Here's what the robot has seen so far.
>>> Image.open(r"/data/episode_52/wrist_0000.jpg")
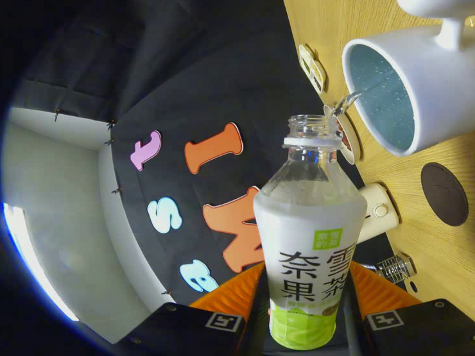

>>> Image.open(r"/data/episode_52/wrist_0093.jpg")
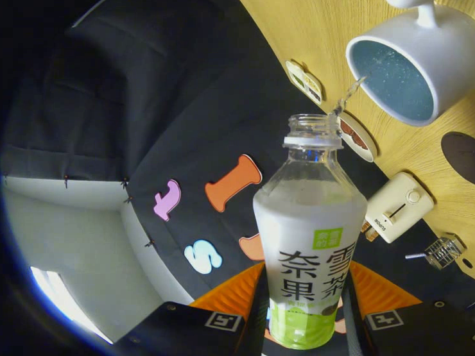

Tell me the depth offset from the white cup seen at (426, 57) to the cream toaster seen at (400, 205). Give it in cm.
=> approximately 29.5 centimetres
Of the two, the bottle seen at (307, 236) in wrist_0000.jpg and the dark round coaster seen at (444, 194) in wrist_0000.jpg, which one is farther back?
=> the dark round coaster
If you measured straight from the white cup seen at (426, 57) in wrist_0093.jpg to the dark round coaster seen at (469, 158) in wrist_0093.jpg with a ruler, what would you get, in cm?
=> approximately 24.1 centimetres
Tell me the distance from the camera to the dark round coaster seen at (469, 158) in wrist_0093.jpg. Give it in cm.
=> approximately 15.0 centimetres
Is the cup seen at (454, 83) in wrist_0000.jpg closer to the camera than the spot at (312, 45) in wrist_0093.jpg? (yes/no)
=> yes
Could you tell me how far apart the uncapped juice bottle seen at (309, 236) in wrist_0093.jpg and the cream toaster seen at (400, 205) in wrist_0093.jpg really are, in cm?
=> approximately 41.2 centimetres
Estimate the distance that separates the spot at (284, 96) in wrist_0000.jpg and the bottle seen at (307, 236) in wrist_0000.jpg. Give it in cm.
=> approximately 84.6 centimetres
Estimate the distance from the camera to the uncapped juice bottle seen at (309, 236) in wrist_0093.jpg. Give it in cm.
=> approximately 8.5 centimetres
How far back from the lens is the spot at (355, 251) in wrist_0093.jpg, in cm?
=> approximately 65.8 centimetres
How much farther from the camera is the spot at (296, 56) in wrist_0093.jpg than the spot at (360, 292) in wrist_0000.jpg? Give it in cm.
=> 34.3 centimetres
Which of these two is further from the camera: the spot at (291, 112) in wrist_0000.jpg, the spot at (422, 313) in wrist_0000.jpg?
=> the spot at (291, 112) in wrist_0000.jpg
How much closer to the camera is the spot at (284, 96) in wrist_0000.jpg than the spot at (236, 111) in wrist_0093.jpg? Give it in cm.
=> 17.5 centimetres
